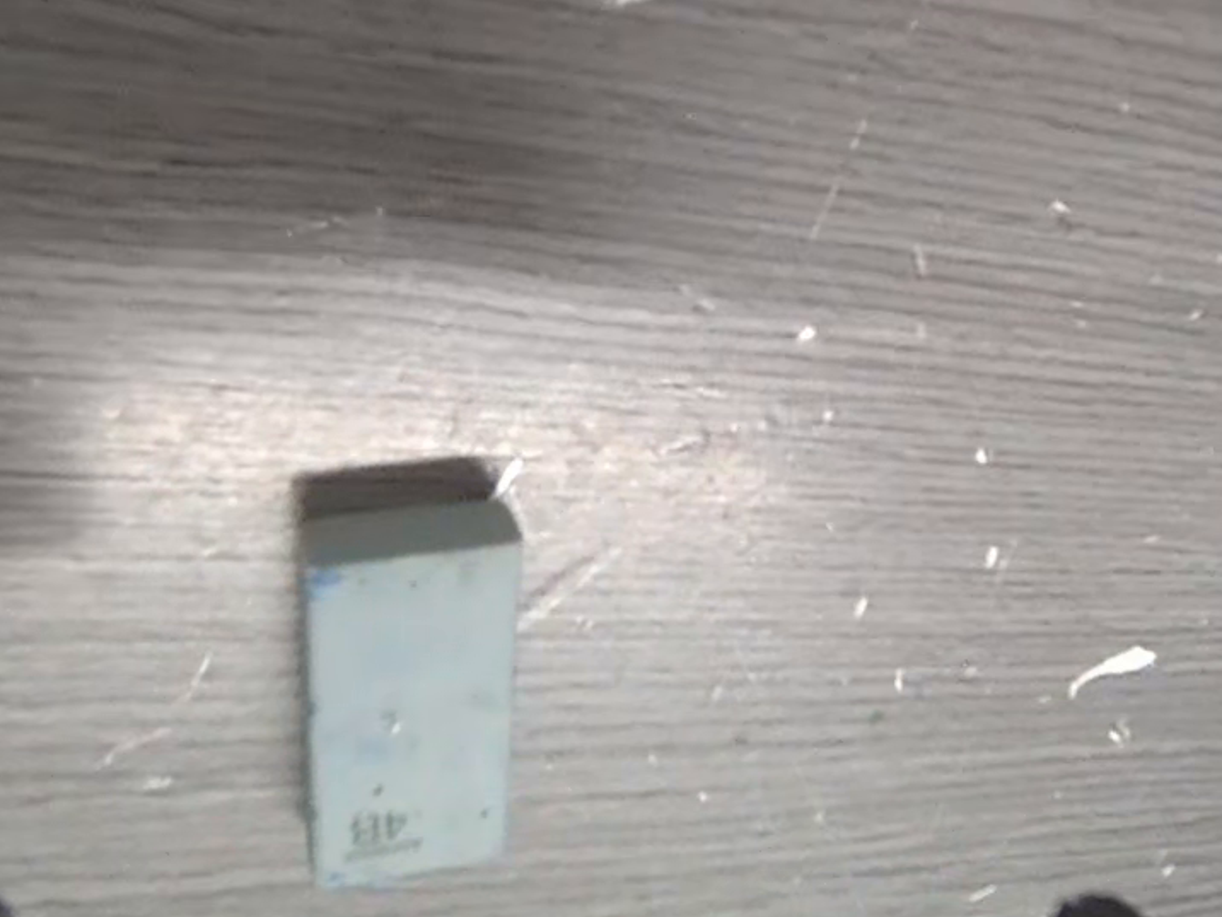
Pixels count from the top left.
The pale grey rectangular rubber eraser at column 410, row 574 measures 2.4 cm across.
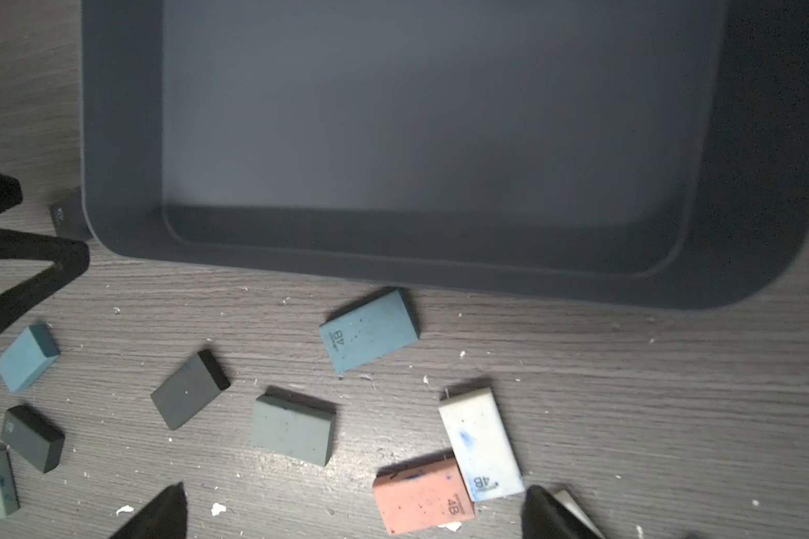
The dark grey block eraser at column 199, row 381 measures 2.5 cm across.
